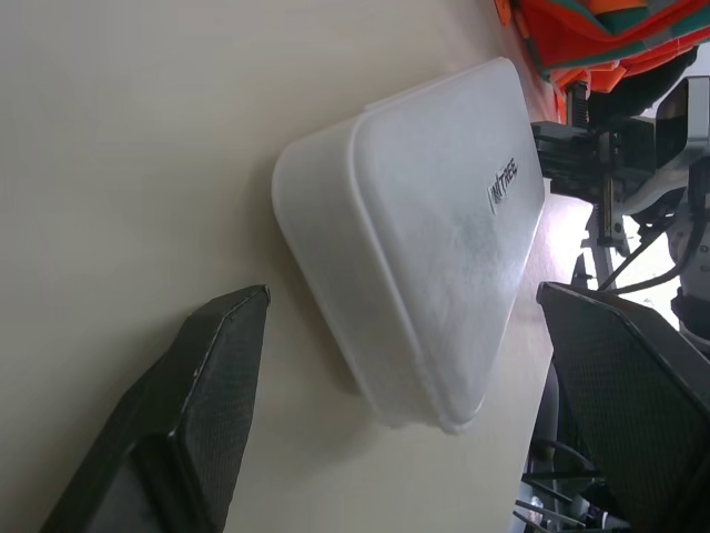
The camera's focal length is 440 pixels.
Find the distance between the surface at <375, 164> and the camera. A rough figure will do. 0.09 m.
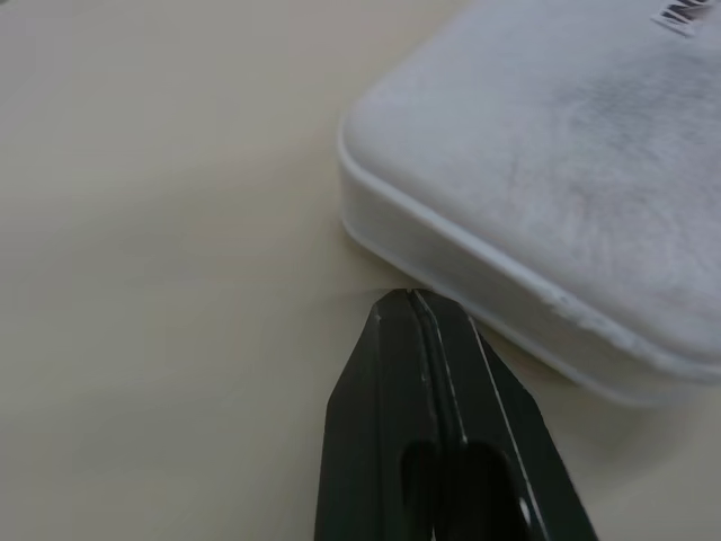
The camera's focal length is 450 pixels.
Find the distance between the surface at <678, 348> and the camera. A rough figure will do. 0.07 m.
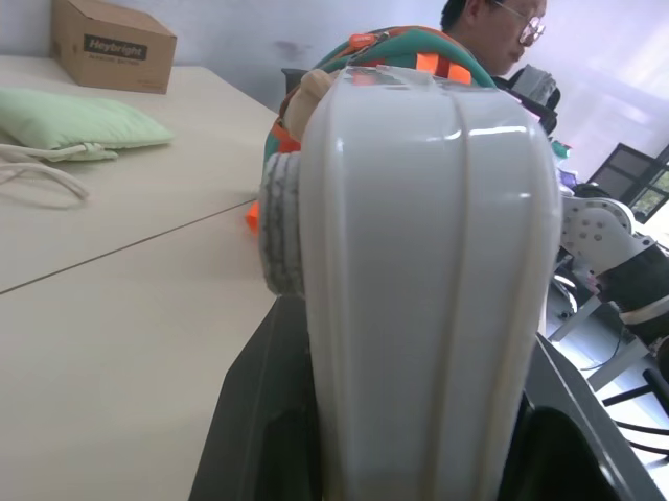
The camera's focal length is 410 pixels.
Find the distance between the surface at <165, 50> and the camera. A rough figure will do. 0.66 m.
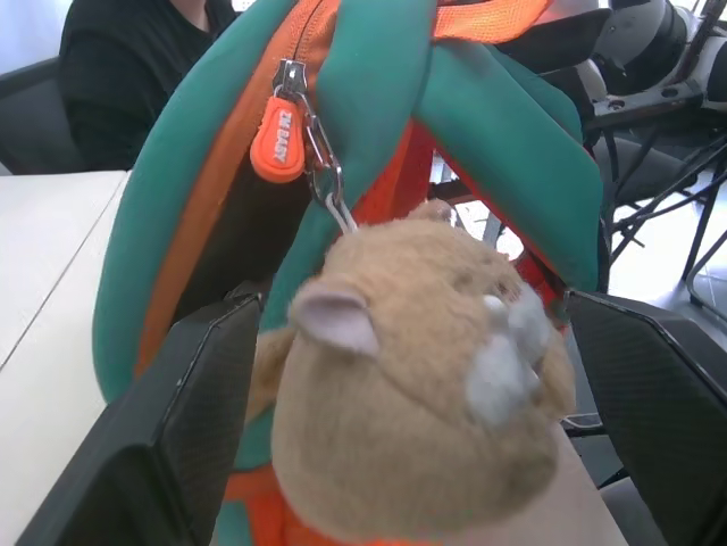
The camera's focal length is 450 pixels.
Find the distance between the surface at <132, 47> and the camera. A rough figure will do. 0.75 m.
